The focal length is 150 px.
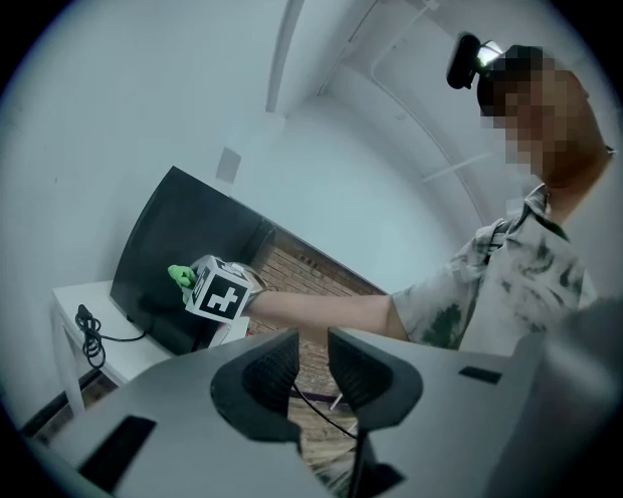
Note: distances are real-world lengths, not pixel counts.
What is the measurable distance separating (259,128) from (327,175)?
680mm

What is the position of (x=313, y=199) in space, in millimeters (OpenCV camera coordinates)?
(12, -415, 1229)

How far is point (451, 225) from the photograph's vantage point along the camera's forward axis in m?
2.014

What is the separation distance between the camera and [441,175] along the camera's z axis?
149.8 centimetres

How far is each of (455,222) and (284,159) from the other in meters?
2.949

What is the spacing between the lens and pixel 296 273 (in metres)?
1.308

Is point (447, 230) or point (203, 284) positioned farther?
point (447, 230)

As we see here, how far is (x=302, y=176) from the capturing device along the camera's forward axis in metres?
1.214

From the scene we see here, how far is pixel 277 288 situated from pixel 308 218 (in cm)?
64.4

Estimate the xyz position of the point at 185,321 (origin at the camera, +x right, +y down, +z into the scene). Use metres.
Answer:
(-0.336, 0.192, 0.314)

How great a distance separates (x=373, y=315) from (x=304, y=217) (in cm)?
103.3

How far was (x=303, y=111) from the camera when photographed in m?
1.270

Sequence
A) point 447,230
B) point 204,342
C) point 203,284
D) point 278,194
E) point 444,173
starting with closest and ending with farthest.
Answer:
point 203,284
point 204,342
point 278,194
point 444,173
point 447,230

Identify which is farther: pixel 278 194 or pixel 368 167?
pixel 368 167

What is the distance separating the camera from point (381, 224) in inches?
57.57

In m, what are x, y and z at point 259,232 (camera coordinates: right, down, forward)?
(-0.133, -0.043, 0.379)

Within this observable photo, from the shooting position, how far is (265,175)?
1.111 metres

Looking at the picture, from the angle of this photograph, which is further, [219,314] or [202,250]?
[202,250]

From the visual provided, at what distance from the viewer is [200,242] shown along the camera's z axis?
0.342 m

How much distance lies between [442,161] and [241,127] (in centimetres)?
225.6

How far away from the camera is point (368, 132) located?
1509mm

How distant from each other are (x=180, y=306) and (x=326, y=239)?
1.071m

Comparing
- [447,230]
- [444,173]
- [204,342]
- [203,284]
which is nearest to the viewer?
[203,284]
